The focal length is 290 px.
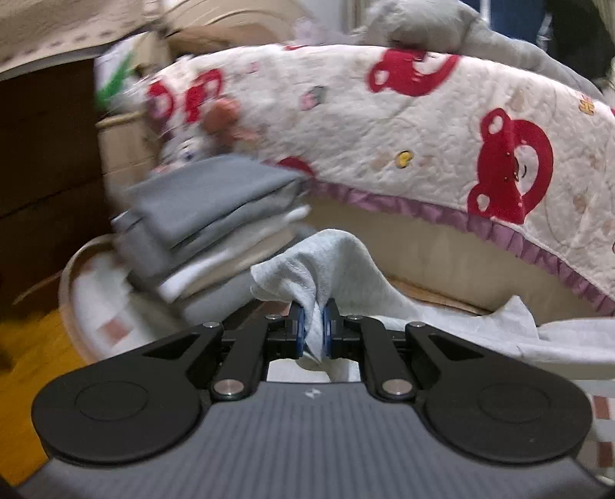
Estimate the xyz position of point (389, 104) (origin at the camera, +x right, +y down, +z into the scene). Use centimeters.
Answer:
(18.4, -30.8, 57.8)

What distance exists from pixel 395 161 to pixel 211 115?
50.7cm

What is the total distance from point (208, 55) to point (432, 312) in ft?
3.58

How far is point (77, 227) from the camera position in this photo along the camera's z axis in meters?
0.52

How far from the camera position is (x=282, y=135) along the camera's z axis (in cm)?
73.6

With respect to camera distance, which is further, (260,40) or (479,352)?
(260,40)

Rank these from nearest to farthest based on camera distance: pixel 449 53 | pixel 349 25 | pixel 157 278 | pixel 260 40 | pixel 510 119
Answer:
pixel 157 278
pixel 510 119
pixel 449 53
pixel 260 40
pixel 349 25

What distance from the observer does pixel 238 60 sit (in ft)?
2.53

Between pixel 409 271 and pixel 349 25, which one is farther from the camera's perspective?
pixel 349 25

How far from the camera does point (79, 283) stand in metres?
0.49

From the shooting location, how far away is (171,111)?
32.66 inches

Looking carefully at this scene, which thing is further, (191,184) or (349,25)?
(349,25)

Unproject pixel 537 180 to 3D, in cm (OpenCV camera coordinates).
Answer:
(47.6, -12.5, 44.8)

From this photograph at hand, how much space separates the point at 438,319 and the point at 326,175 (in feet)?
1.44

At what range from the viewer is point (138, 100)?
2.374 feet

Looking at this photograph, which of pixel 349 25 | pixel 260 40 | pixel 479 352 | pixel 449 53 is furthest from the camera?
pixel 349 25

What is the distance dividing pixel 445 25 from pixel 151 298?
0.92 m

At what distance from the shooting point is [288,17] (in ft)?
4.64

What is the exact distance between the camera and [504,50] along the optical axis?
49.4 cm

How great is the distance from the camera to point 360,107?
0.61 m

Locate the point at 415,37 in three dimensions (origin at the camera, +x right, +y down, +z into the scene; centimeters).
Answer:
(25.4, -48.3, 52.1)

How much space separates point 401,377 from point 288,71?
80.5cm

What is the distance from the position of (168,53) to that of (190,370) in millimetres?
1360
